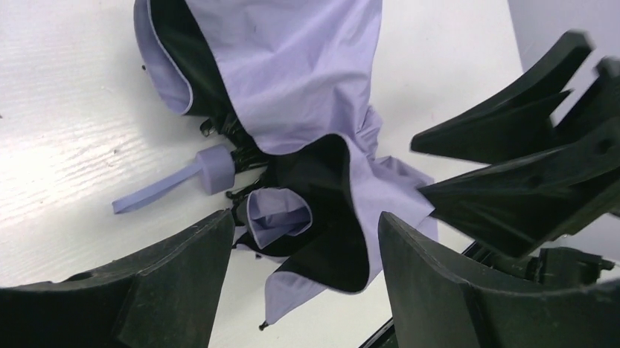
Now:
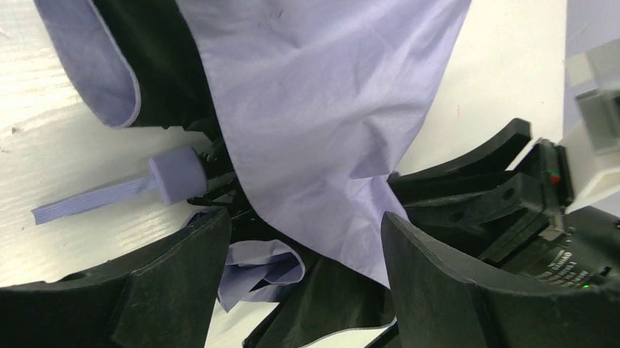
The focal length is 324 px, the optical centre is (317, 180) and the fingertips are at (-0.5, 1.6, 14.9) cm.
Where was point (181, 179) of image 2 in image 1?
[219, 171]
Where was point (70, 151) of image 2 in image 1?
[148, 164]
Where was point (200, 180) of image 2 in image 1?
[231, 172]
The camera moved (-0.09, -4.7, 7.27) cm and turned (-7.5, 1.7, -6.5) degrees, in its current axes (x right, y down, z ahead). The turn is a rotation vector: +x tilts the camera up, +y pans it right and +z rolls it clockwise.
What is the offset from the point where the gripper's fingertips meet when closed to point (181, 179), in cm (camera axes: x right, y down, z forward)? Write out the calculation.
In image 1: (219, 171)
Lens distortion: small
Corrected for the turn = (219, 171) rotated by (7.5, -1.7, 6.5) degrees = (211, 116)
Disparity in y = 116 - 179 = -63 px
Pixels from centre = 116 - 180 = -64 px
Depth = (focal length * move down - pixels from centre * move ahead) / disparity = (324 * (-4.7) - (-64) * 7.27) / (-63) = (-1522.8 - (-465.28)) / (-63) = -1057.52 / (-63) = 16.8 cm
Right of the camera = (x - centre x) * depth / focal length = (181 - 317) * 16.8 / 324 = -7.1 cm
Down from the camera = (y - centre y) * depth / focal length = (179 - 180) * 16.8 / 324 = -0.1 cm
From the fingertips = (right, down, depth) - fingertips = (-7.1, -0.1, 16.8) - (-0.5, 1.6, 14.9) = (-6.6, -1.7, 1.9) cm
Between the fingers? no
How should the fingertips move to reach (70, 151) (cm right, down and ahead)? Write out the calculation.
In image 1: (148, 164)
Lens distortion: small
Corrected for the turn = (148, 164) rotated by (7.5, -1.7, 6.5) degrees = (138, 100)
Disparity in x = 138 - 70 = 68 px
Pixels from centre = 138 - 317 = -179 px
Depth = (focal length * move right - pixels from centre * move ahead) / disparity = (324 * (-0.09) - (-179) * 7.27) / 68 = (-29.16 - (-1301.33)) / 68 = 1272.17 / 68 = 18.7 cm
Right of the camera ~ -14.5 cm
Down from the camera ~ -1.7 cm
From the fingertips = (right, down, depth) - fingertips = (-14.5, -1.7, 18.7) - (-0.5, 1.6, 14.9) = (-14.0, -3.3, 3.8) cm
Between the fingers? no
